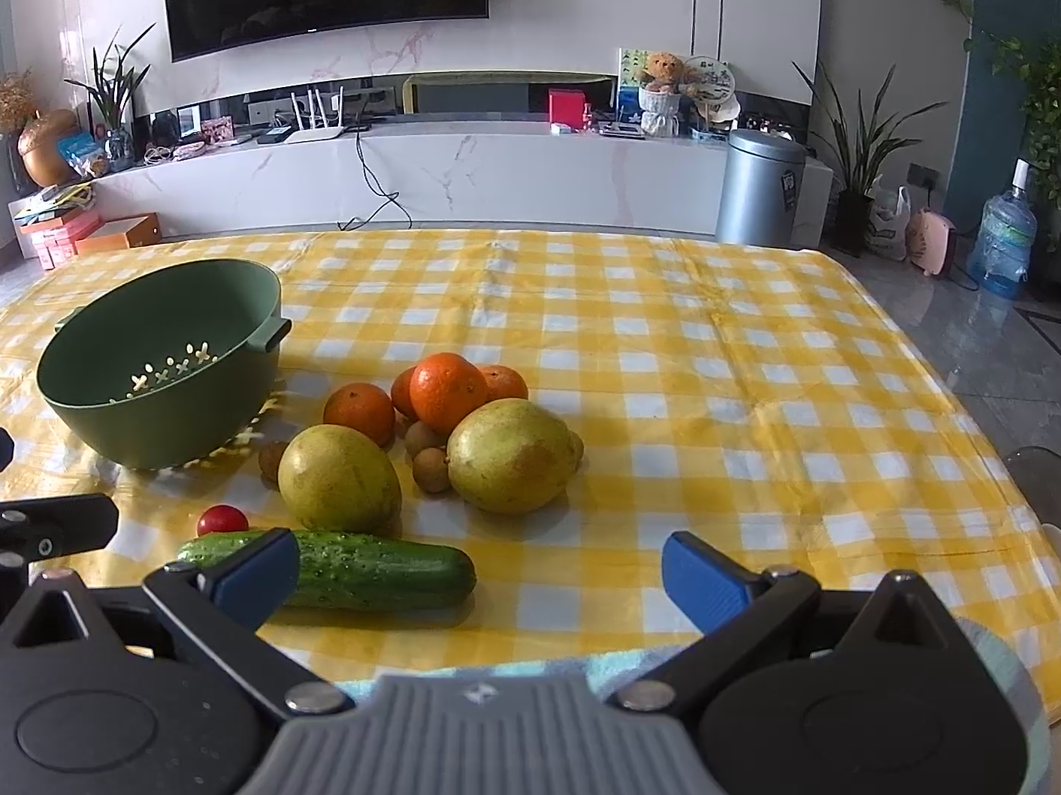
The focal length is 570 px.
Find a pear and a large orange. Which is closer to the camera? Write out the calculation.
Pear: pixel (513, 456), depth ≈ 28.3 cm
Large orange: pixel (446, 385), depth ≈ 31.8 cm
Compare the depths: 28.3 < 31.8
Closer to the camera: pear
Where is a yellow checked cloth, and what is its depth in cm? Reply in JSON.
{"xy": [743, 399], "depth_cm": 39.4}
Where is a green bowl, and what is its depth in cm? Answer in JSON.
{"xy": [167, 365], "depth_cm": 43.8}
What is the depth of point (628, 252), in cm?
60.6
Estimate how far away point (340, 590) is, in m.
0.246
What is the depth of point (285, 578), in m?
0.114
